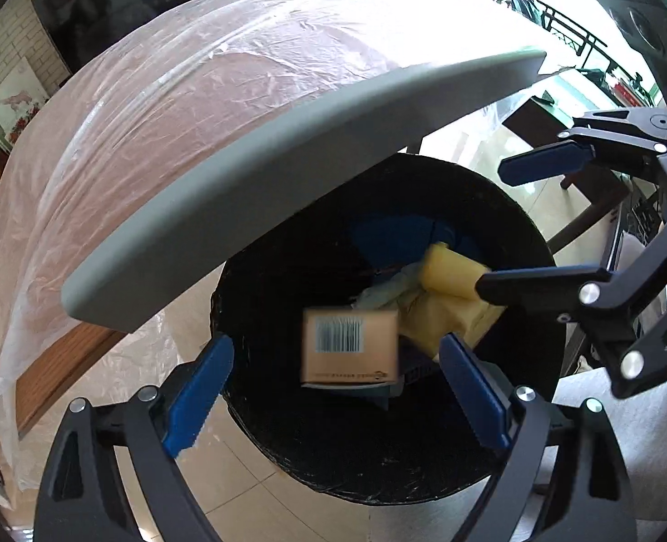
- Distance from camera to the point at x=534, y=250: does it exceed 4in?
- Yes
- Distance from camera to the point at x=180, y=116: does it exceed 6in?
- No
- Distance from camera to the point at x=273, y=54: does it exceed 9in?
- No
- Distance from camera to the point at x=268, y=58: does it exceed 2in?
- Yes
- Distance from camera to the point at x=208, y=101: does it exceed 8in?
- No
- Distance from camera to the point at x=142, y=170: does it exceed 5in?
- No
